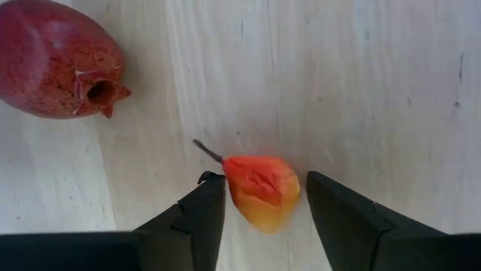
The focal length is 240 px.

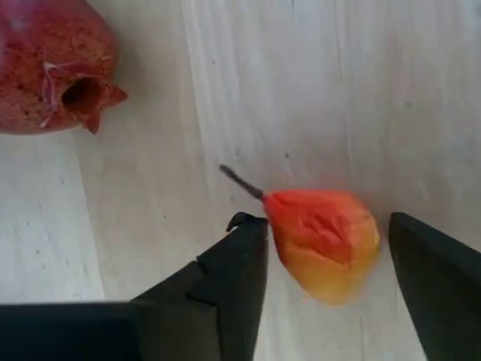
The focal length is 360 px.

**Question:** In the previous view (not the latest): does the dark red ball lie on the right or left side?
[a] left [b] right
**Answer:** a

